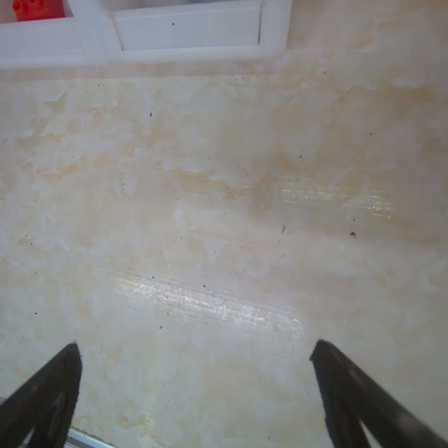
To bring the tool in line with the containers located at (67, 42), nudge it left.
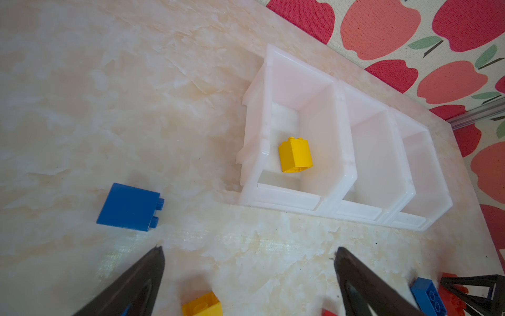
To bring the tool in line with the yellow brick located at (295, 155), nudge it right.
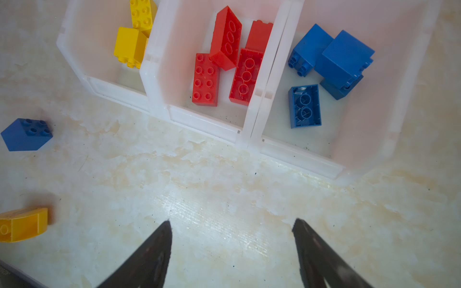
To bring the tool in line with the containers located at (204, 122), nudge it left.
